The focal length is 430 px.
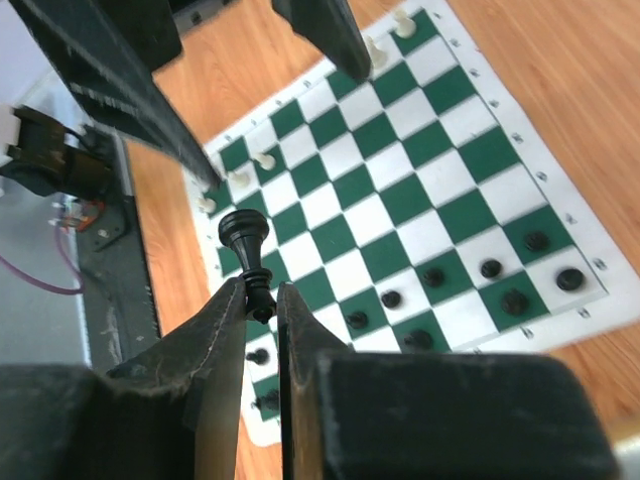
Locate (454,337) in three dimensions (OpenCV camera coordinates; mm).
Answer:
(103, 75, 346)

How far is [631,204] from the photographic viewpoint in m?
0.32

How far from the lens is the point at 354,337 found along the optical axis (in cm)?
38.1

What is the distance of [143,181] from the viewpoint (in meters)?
0.55

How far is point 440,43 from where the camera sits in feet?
1.32

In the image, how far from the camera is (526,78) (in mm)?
365

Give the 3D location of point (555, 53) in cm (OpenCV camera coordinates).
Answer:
(18.6, -14.8, 35.9)

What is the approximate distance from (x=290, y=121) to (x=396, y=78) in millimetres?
116

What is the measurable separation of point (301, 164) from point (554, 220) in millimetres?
229

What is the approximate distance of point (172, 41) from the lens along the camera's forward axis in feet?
0.68

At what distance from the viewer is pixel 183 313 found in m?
0.47

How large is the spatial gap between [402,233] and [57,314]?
488mm

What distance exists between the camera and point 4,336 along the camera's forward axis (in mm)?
620

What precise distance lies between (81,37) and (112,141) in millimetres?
487

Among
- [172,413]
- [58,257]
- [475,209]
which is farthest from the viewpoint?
[58,257]

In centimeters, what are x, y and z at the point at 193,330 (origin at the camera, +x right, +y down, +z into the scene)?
(-2.9, 2.0, 9.5)

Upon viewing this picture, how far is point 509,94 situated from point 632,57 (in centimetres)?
8.1

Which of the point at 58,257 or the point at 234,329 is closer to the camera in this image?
the point at 234,329

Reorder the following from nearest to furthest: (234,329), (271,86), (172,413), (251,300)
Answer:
(172,413), (234,329), (251,300), (271,86)

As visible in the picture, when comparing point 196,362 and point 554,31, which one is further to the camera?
point 554,31

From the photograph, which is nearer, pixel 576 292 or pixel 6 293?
pixel 576 292

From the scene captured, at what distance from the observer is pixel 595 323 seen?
0.31 metres
